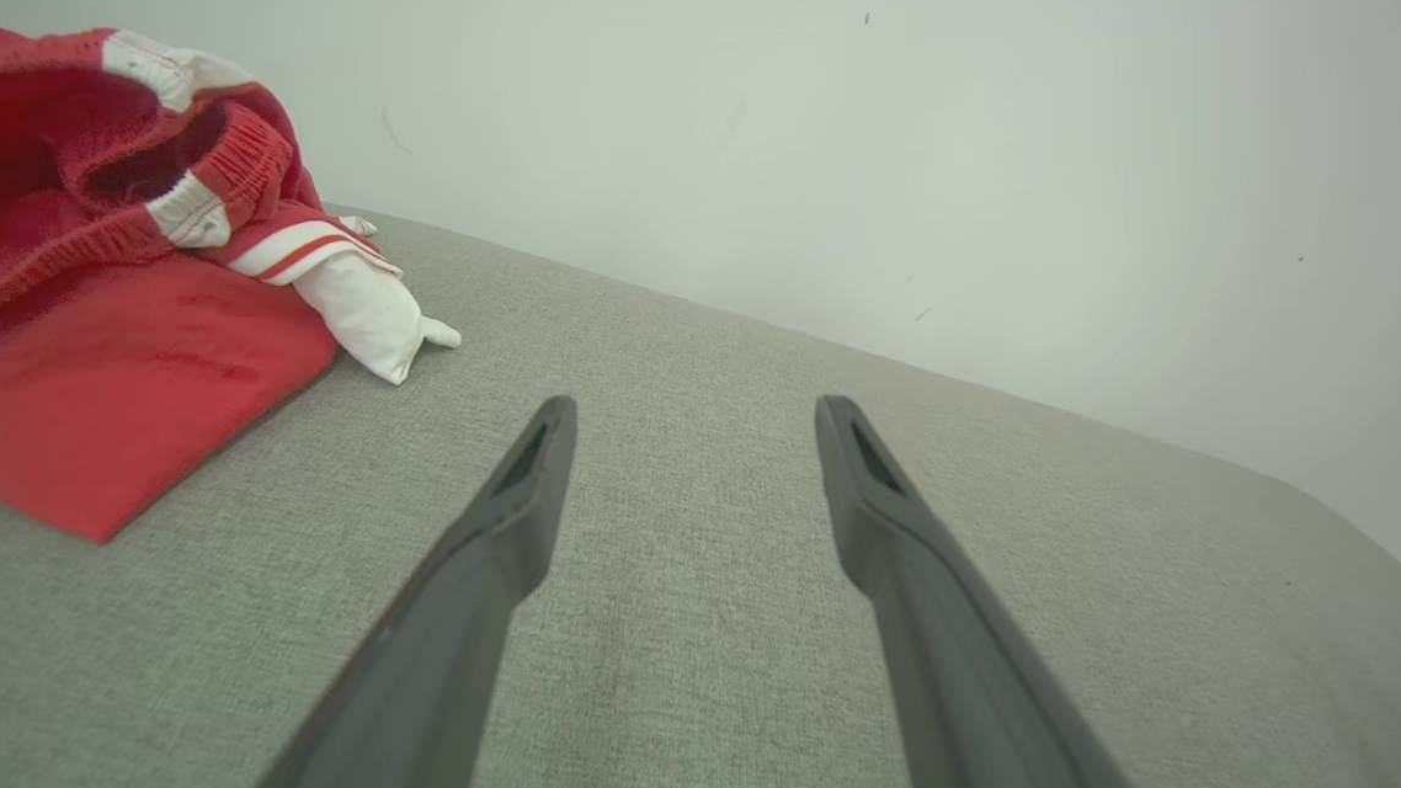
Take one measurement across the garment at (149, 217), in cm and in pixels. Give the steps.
Actual span ≈ 13.4 cm
Opposite edges: (149, 40), (149, 502)
Span in the image = 502 − 40 = 462 px
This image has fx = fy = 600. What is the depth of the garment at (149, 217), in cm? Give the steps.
Distance from the camera = focal length × actual span / span in the image = 600 × 13.4 / 462 = 17.4 cm
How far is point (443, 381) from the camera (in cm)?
26.3
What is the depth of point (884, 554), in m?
0.075
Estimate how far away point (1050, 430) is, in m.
0.432
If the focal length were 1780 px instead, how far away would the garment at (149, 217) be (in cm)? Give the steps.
Distance from the camera = focal length × actual span / span in the image = 1780 × 13.4 / 462 = 51.6 cm
